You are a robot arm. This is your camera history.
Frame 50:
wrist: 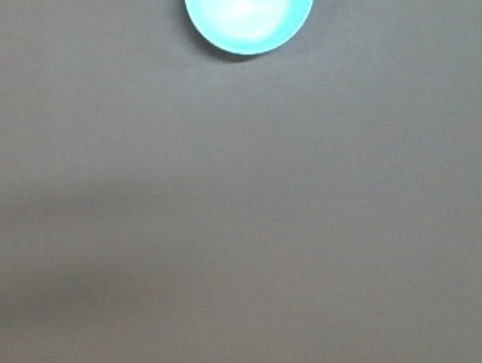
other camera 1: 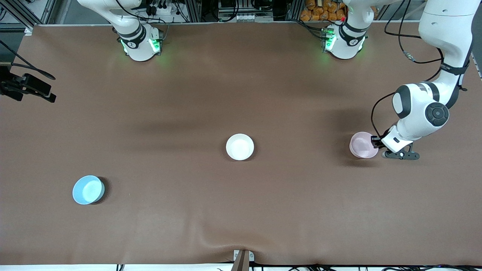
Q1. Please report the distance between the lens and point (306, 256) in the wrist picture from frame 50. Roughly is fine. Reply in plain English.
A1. It's about 0.64 m away.

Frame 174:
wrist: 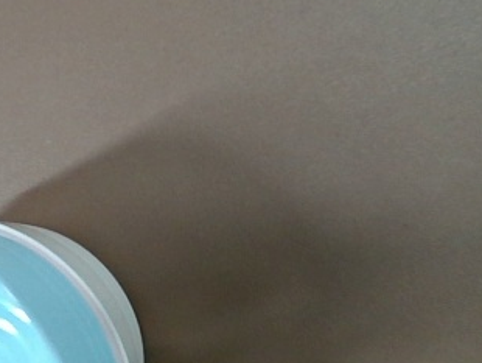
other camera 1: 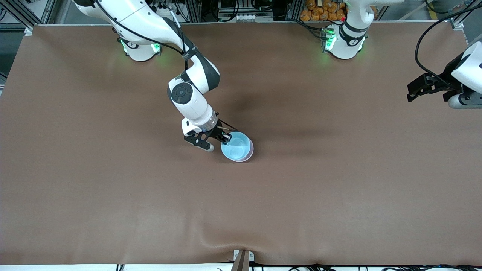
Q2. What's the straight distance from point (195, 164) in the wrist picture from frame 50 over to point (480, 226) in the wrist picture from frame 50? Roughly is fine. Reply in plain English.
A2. Looks like 0.30 m.

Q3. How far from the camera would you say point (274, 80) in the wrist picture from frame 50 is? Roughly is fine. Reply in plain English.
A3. Maybe 0.62 m.

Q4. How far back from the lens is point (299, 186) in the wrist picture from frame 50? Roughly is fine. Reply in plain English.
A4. Around 0.63 m.

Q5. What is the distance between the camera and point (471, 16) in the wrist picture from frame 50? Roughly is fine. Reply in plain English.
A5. Close to 0.63 m.

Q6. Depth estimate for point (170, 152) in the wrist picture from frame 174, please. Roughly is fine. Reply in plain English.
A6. The camera is 0.21 m from point (170, 152) in the wrist picture from frame 174.

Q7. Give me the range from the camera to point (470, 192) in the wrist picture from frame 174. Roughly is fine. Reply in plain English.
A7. Looks like 0.20 m.

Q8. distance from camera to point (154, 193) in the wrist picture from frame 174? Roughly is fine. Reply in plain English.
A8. The camera is 0.21 m from point (154, 193) in the wrist picture from frame 174.

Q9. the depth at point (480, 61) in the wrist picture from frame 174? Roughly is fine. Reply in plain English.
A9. I'd say 0.19 m.

